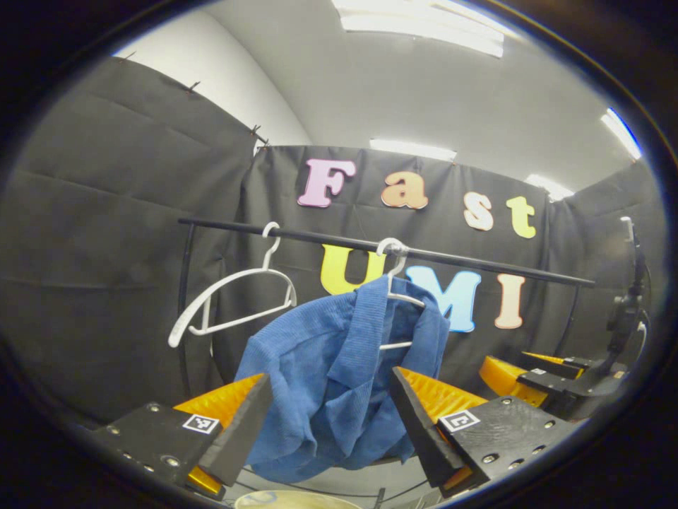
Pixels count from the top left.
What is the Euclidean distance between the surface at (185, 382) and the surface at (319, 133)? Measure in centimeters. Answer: Roughly 346.1 centimeters.
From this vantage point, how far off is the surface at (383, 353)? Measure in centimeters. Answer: Roughly 35.9 centimeters.
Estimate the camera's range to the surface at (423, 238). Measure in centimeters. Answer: Depth: 101.0 centimeters.
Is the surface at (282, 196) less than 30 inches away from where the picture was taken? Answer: No
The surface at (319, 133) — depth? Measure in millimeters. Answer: Close to 2883 millimeters.
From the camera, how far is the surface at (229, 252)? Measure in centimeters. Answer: I'd say 107.8 centimeters.
